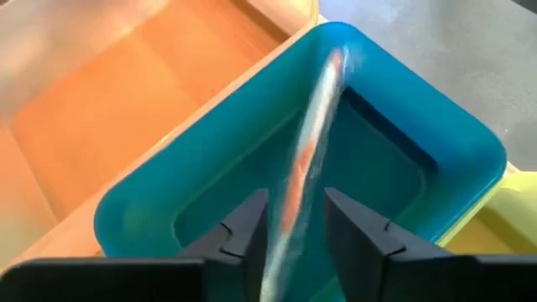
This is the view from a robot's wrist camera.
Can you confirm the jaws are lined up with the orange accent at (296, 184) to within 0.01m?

No

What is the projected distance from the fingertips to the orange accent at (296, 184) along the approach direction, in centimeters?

5.4cm from the fingertips.

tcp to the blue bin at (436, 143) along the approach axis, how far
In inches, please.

2.5in in the pointing direction.

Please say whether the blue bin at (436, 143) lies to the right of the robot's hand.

Yes

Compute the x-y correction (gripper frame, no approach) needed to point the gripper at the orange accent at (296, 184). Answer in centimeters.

You'd move 0.3cm right and 2.3cm down.

